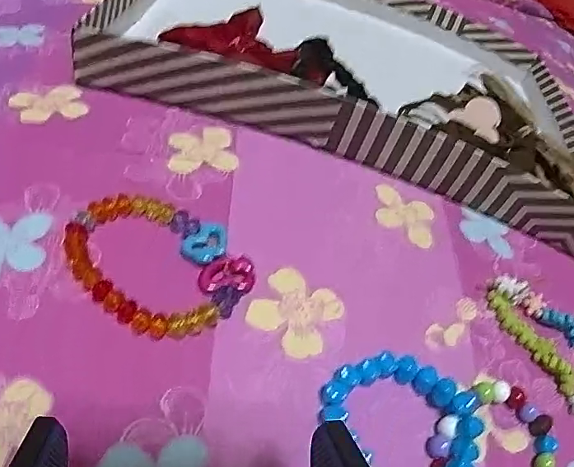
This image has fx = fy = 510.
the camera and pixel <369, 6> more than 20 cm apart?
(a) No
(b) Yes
b
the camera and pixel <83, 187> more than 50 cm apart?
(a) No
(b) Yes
a
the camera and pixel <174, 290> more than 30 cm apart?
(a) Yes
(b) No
b
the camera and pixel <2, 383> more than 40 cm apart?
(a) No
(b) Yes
a
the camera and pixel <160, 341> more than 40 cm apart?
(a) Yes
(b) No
b
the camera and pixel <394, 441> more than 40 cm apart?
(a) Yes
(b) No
b
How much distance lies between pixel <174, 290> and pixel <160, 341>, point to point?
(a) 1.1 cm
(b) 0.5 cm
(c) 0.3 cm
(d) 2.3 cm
d
